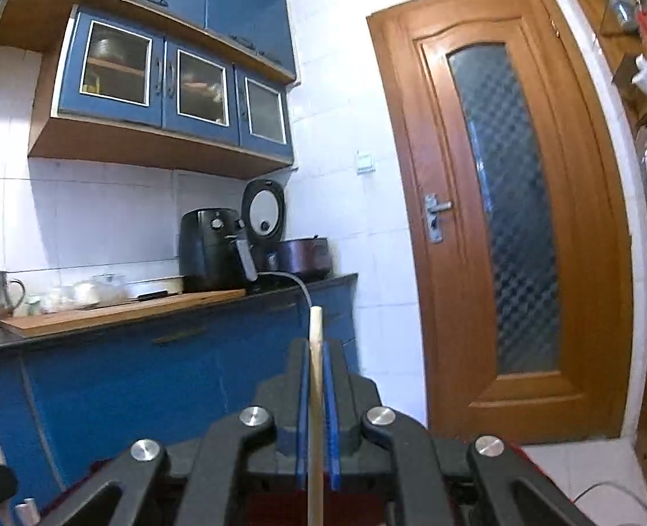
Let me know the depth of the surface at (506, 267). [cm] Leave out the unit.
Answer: 117
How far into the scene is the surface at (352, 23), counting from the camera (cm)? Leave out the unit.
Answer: 140
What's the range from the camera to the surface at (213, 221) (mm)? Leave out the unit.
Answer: 1118
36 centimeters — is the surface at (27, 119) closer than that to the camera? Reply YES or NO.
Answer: NO.
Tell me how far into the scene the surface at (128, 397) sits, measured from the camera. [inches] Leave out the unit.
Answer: 24
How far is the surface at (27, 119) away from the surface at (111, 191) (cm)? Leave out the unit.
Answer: 43
